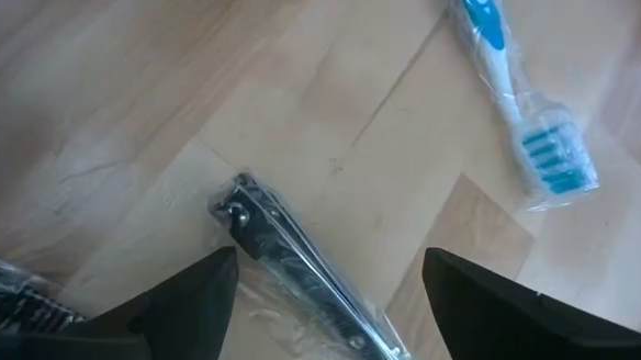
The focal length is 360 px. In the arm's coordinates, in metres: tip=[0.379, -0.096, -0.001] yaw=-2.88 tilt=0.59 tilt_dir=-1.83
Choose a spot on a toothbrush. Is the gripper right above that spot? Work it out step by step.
Toothbrush: pixel (551, 154)
Where the gripper would land: (326, 262)
Error right in the picture: about 0.094 m
Error up in the picture: about 0.043 m
Picture right, in the arm's axes = (cos(yaw), sin(yaw)) = (cos(-2.88), sin(-2.88)) = (-0.966, -0.259)
Picture up, in the arm's axes = (-sin(yaw), cos(yaw)) = (0.259, -0.966)
Move = error right * picture right + error up * picture up = 0.094 * (-0.966, -0.259) + 0.043 * (0.259, -0.966) = (-0.080, -0.066) m
Target = tip + move = (0.379, -0.096) + (-0.080, -0.066) = (0.299, -0.162) m
Length of the move = sqrt((-0.080)^2 + (-0.066)^2) = 0.104 m
Lined up (within 0.02 m)? 0.104 >= 0.02, so no
